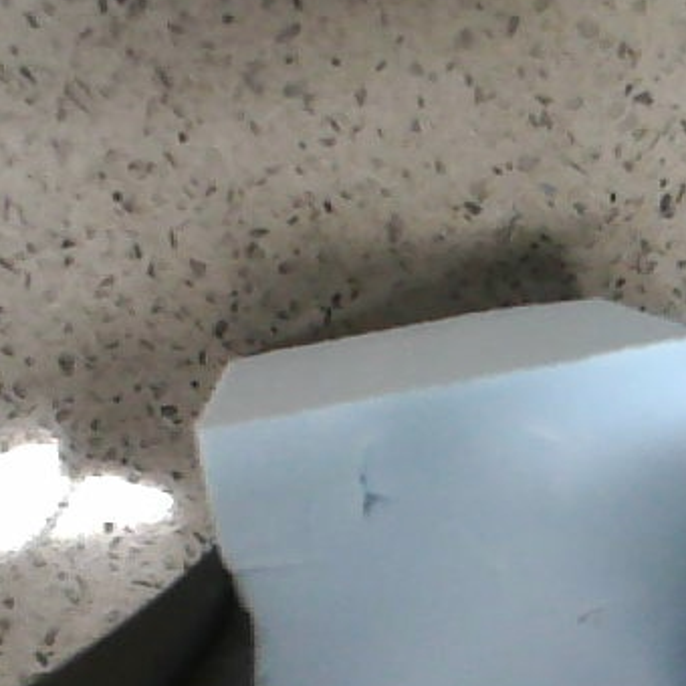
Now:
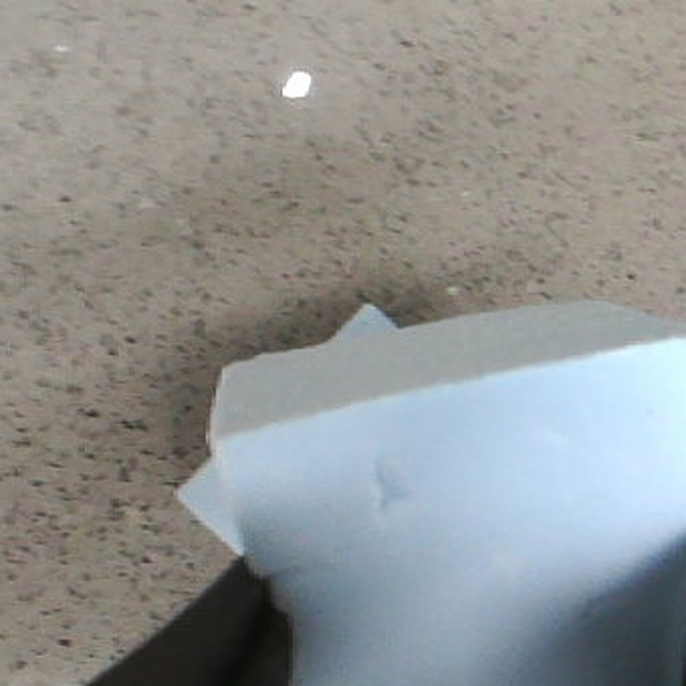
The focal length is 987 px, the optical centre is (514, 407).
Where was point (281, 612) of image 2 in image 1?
on the gripper
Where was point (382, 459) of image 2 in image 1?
moved
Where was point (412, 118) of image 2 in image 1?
out of view
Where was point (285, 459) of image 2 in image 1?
moved
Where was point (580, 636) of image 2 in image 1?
moved
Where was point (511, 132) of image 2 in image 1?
out of view
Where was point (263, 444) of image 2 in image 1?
moved
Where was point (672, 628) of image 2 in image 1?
moved
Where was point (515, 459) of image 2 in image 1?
moved
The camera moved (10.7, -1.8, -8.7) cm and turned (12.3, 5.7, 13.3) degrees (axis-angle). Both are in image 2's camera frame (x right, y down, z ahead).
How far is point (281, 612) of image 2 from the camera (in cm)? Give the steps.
Same point in image 1: it moves with the camera, so can't triangulate
Depth ≈ 10.6 cm
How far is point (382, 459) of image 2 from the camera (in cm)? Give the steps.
Same point in image 1: it moved, so can't triangulate
Depth ≈ 10.4 cm
